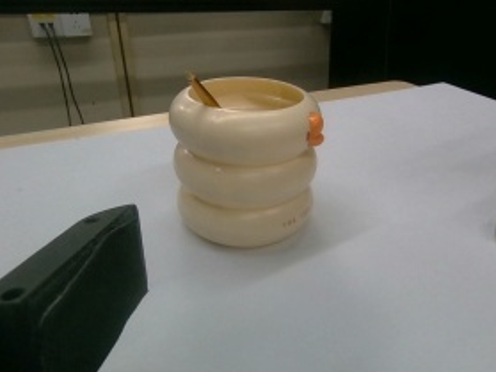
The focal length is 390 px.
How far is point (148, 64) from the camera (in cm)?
147.1
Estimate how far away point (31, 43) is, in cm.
121.1
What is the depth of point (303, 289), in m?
0.246
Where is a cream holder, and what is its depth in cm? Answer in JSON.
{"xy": [244, 152], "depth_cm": 23.0}
